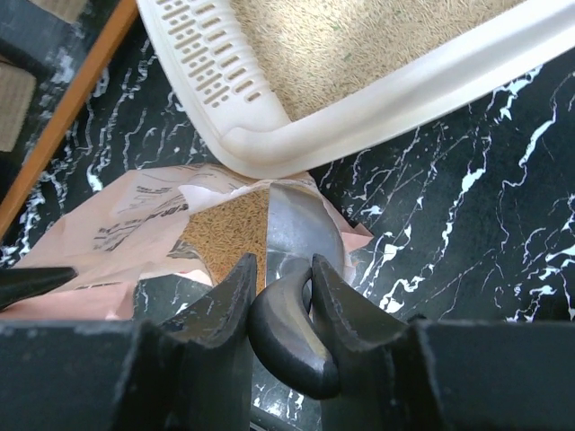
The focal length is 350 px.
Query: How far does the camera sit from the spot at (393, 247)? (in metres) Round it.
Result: 0.38 metres
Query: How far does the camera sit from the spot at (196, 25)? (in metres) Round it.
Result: 0.29 metres
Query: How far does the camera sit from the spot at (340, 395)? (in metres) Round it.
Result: 0.07 metres
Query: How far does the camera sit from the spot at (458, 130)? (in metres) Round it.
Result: 0.35 metres
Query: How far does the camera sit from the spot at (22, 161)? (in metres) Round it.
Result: 0.44 metres
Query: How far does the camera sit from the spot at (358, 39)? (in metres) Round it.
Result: 0.34 metres
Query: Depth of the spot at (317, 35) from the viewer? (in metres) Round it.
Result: 0.35 metres
